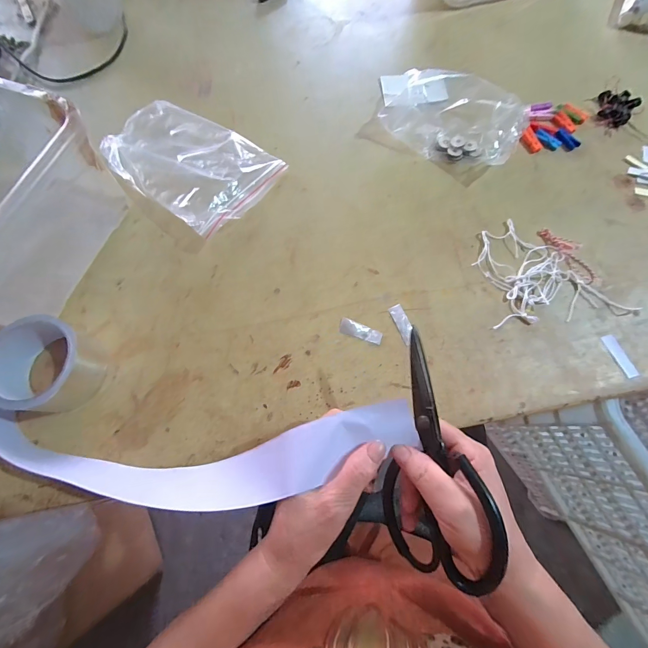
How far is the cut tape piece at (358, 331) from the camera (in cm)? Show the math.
Endpoints: (340, 324), (381, 339)
Real span ~ 4.9 cm
Span in pixels = sqrt((381 - 340)**2 + (339 - 324)**2) = 44 px
Focal length ~ 330 px
Distance from the camera = focal length * real span / span in pixels = 330 * 4.9 / 44 = 36.8 cm
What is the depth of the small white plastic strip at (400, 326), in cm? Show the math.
Endpoints: (390, 307), (409, 345)
Real span ~ 4.6 cm
Span in pixels = sqrt((409 - 390)**2 + (345 - 307)**2) = 42 px
Distance from the camera = focal length * real span / span in pixels = 330 * 4.6 / 42 = 36.1 cm
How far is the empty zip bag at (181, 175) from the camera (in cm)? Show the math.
Endpoints: (138, 109), (241, 217)
Real span ~ 19.2 cm
Span in pixels = sqrt((241 - 138)**2 + (217 - 109)**2) = 149 px
Distance from the camera = focal length * real span / span in pixels = 330 * 19.2 / 149 = 42.5 cm
